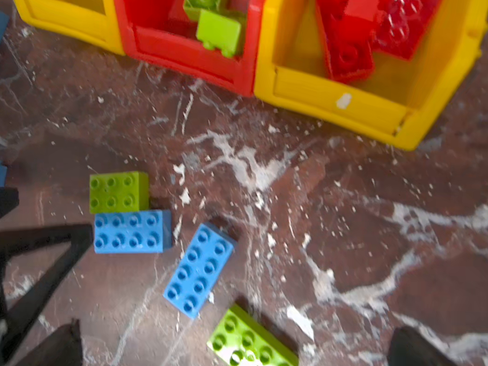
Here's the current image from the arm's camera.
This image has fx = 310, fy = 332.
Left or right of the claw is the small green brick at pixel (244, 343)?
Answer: Right
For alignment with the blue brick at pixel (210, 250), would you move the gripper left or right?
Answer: Left
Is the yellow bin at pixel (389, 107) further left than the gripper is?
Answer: No
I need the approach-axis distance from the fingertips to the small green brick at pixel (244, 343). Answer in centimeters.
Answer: Roughly 9.1 cm
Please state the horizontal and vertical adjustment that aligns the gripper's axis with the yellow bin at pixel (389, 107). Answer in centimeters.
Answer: Right: 10.8 cm, up: 2.3 cm
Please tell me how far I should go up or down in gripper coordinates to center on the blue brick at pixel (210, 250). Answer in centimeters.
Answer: Down: 8.5 cm
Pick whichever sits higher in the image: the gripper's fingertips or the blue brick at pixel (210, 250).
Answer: The blue brick at pixel (210, 250)
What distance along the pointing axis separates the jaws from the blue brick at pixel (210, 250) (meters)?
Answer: Roughly 0.132 m
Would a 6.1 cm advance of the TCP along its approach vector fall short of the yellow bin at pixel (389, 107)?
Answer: Yes
